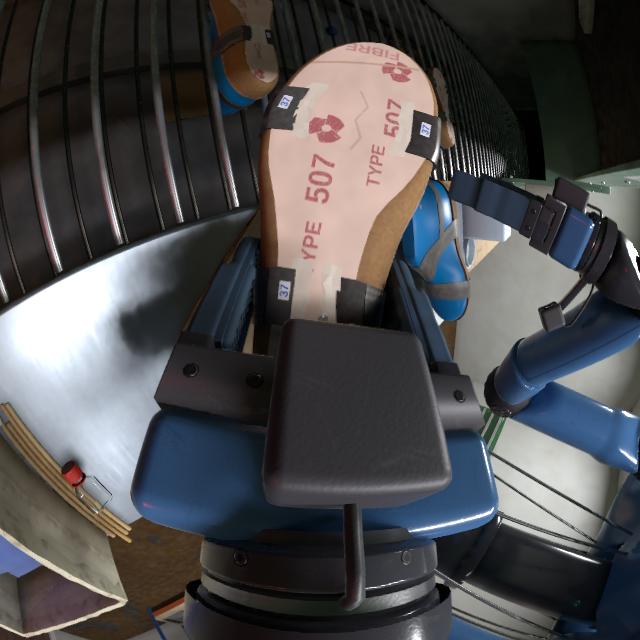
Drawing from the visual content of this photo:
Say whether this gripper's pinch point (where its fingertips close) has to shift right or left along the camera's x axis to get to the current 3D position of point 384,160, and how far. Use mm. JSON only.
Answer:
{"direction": "right", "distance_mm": 29}

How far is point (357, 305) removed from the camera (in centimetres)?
12.6

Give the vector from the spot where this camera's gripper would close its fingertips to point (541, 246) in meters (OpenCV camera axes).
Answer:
(0.188, -0.033, 0.019)

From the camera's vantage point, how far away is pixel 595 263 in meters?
0.147

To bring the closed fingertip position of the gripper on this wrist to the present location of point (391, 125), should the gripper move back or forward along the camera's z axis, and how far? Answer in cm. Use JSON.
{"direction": "back", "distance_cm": 4.7}

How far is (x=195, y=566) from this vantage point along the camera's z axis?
1.147m

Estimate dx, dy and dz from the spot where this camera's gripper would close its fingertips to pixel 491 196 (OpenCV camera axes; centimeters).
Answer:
(14.1, -7.2, 2.5)

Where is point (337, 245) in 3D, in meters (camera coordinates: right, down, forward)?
(0.008, -0.034, 0.121)

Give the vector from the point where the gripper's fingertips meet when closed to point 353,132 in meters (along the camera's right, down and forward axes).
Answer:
(0.015, -0.060, -0.046)

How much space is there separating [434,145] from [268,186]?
86 millimetres

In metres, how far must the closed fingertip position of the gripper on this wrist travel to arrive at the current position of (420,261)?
0.270

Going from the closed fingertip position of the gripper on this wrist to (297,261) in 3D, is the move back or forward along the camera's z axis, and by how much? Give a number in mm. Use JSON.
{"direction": "back", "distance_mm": 34}

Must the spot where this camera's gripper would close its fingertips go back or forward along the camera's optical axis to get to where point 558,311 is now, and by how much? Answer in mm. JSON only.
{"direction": "forward", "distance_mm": 43}

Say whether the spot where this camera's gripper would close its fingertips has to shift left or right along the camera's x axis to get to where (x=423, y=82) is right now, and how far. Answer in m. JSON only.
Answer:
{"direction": "right", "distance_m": 0.055}

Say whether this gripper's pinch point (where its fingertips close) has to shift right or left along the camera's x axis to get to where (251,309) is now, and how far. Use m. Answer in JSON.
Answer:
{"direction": "left", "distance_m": 0.036}

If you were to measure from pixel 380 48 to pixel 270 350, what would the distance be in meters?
0.181

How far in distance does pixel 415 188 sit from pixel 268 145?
0.074 m

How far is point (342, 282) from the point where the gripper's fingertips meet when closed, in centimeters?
3.5

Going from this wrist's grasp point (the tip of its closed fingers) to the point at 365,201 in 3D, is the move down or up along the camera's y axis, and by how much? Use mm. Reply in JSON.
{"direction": "up", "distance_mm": 24}

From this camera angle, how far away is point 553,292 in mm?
2032
